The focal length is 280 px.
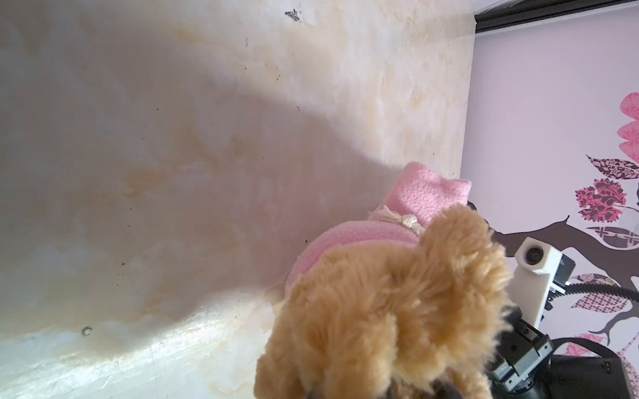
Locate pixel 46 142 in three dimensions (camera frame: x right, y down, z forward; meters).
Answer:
(-0.102, -0.020, 0.115)

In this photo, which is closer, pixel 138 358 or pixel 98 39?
pixel 98 39

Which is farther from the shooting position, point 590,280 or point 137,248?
point 590,280

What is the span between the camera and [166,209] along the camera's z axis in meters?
0.149

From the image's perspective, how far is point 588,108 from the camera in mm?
547

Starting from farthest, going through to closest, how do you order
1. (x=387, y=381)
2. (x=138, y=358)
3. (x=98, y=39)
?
(x=138, y=358), (x=98, y=39), (x=387, y=381)

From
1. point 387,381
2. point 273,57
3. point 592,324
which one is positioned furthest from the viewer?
point 592,324

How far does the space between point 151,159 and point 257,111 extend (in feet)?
0.227

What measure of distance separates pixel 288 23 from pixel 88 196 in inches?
6.10

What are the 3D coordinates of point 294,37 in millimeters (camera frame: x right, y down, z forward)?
(-17, -109, 204)

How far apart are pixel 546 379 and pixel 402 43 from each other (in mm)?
394

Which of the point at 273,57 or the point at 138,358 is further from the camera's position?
the point at 273,57

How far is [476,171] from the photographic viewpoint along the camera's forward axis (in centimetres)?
68.0

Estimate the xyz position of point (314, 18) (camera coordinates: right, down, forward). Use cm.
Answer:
(-0.2, -13.2, 21.8)

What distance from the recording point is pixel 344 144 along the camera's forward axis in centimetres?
26.4

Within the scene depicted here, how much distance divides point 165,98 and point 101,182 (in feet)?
0.153

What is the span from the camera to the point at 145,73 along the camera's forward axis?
0.137 m

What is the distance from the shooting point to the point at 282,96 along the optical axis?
0.200 metres

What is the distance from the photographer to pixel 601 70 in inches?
21.10

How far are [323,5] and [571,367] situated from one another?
40.5 centimetres

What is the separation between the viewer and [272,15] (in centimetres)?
18.8

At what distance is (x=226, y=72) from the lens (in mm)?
167

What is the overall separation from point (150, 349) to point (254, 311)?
6.4 centimetres
